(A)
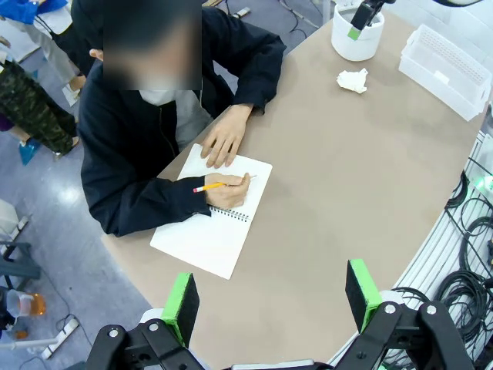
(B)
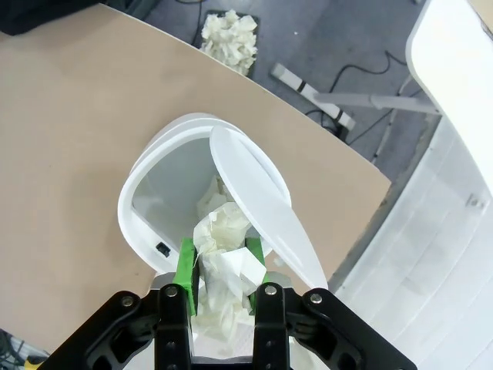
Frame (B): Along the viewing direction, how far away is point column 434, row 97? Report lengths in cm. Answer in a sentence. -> It's about 39.2 centimetres away.
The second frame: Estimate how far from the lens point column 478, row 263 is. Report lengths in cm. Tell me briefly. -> 90.8 centimetres or so.
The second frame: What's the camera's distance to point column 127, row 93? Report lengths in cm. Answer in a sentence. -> I'd estimate 28.9 centimetres.
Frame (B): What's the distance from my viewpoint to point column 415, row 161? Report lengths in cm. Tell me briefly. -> About 147.4 centimetres.
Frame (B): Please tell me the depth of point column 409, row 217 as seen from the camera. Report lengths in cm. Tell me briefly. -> 137.3 centimetres.
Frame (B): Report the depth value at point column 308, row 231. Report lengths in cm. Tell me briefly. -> 41.4 centimetres from the camera.
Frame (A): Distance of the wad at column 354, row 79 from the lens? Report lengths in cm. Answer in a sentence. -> That's 67.7 centimetres.
